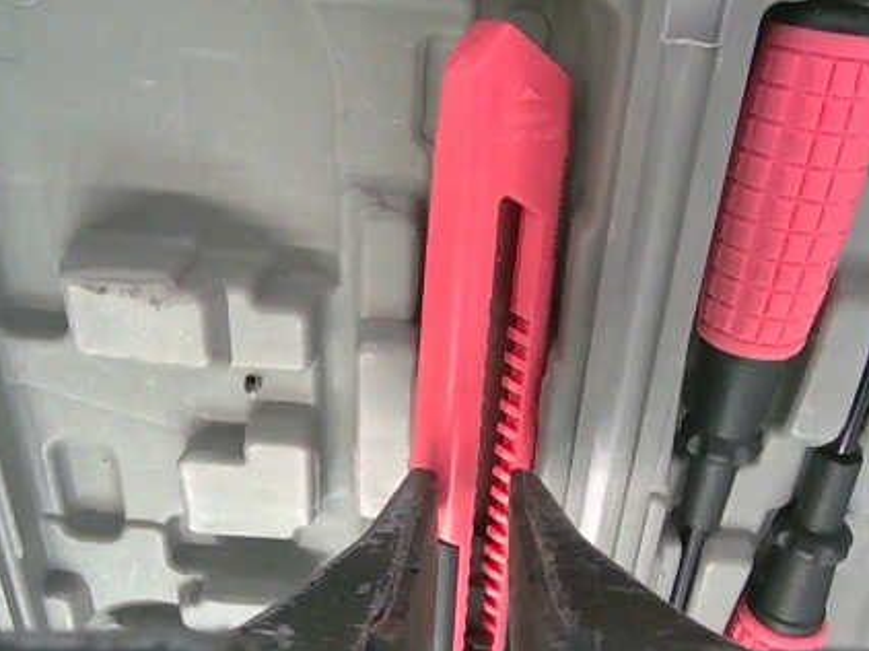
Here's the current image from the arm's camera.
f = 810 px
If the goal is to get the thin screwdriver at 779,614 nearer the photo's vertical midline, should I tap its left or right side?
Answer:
right
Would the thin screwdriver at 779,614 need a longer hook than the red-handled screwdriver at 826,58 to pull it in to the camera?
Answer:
yes
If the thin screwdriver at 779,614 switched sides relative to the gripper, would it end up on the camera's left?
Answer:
yes
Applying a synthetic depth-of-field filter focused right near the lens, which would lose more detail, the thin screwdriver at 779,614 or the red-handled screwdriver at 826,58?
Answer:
the thin screwdriver
